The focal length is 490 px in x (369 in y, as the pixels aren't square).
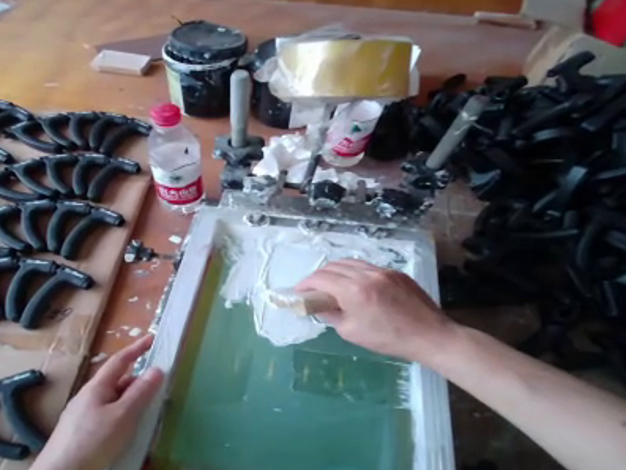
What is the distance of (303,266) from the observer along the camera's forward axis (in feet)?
1.696

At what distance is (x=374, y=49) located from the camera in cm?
35.4

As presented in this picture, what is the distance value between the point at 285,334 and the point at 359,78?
29.8cm

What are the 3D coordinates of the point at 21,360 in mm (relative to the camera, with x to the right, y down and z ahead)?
(-320, 183, 504)

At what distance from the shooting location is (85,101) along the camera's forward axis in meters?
0.792

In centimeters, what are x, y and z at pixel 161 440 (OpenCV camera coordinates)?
(-12.3, 21.8, 38.7)

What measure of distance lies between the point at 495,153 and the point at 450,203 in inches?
4.32

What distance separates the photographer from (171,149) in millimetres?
546

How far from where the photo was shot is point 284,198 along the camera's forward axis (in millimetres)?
500

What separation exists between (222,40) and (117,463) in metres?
0.712

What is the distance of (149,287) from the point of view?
598 millimetres

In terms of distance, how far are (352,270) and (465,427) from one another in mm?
307

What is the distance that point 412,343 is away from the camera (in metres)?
0.363

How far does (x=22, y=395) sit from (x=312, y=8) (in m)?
1.103

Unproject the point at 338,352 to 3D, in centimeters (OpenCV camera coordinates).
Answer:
(2.0, 14.1, 46.1)

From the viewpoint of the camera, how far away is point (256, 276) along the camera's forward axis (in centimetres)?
49.8

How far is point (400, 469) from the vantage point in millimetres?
405

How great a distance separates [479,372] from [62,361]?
418 millimetres
